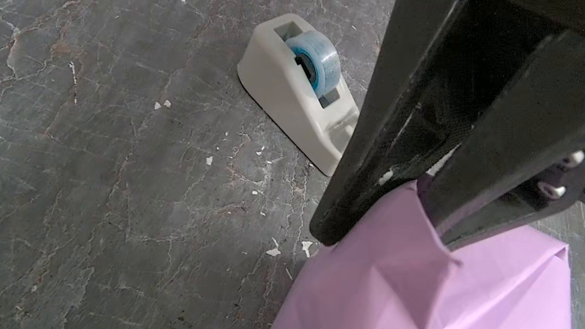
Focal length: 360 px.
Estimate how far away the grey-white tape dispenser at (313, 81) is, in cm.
27.3
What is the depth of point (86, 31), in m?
0.267
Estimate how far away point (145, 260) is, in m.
0.214
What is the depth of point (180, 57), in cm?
28.9
